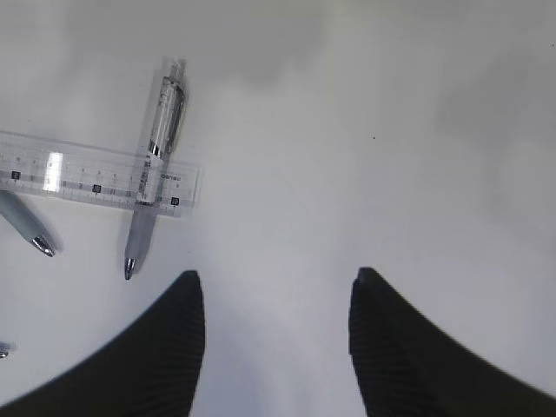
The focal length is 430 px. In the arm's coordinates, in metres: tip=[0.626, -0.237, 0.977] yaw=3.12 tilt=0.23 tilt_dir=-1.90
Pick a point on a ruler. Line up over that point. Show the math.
Ruler: pixel (70, 171)
Spot straight below the gripper: (252, 174)
Offset right in the image ~ -0.119 m
Offset up in the image ~ 0.005 m
Image right, in the arm's axes = (cos(yaw), sin(yaw)) = (cos(3.12), sin(3.12)) = (-1.000, 0.022)
Image up, in the arm's axes = (-sin(yaw), cos(yaw)) = (-0.022, -1.000)
Move = offset right * image right + offset up * image up = -0.119 * (-1.000, 0.022) + 0.005 * (-0.022, -1.000) = (0.119, -0.008) m
Goal = tip + move = (0.626, -0.237) + (0.119, -0.008) = (0.745, -0.245) m
Distance to move = sqrt(0.119**2 + (-0.008)**2) = 0.119 m
Lined up to begin with (within 0.02 m)? 0.119 >= 0.02, so no
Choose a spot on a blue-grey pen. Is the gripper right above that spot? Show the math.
Blue-grey pen: pixel (172, 95)
Spot straight below the gripper: (252, 174)
Offset right in the image ~ -0.051 m
Offset up in the image ~ 0.054 m
Image right, in the arm's axes = (cos(yaw), sin(yaw)) = (cos(3.12), sin(3.12)) = (-1.000, 0.022)
Image up, in the arm's axes = (-sin(yaw), cos(yaw)) = (-0.022, -1.000)
Move = offset right * image right + offset up * image up = -0.051 * (-1.000, 0.022) + 0.054 * (-0.022, -1.000) = (0.050, -0.055) m
Goal = tip + move = (0.626, -0.237) + (0.050, -0.055) = (0.676, -0.292) m
Distance to move = sqrt(0.050**2 + (-0.055)**2) = 0.074 m
Lined up (within 0.02 m)? 0.074 >= 0.02, so no
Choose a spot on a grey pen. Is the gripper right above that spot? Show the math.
Grey pen: pixel (14, 210)
Spot straight below the gripper: (252, 174)
Offset right in the image ~ -0.155 m
Offset up in the image ~ -0.019 m
Image right, in the arm's axes = (cos(yaw), sin(yaw)) = (cos(3.12), sin(3.12)) = (-1.000, 0.022)
Image up, in the arm's axes = (-sin(yaw), cos(yaw)) = (-0.022, -1.000)
Move = offset right * image right + offset up * image up = -0.155 * (-1.000, 0.022) + (-0.019) * (-0.022, -1.000) = (0.155, 0.016) m
Goal = tip + move = (0.626, -0.237) + (0.155, 0.016) = (0.781, -0.221) m
Distance to move = sqrt(0.155**2 + 0.016**2) = 0.156 m
Lined up (within 0.02 m)? 0.156 >= 0.02, so no
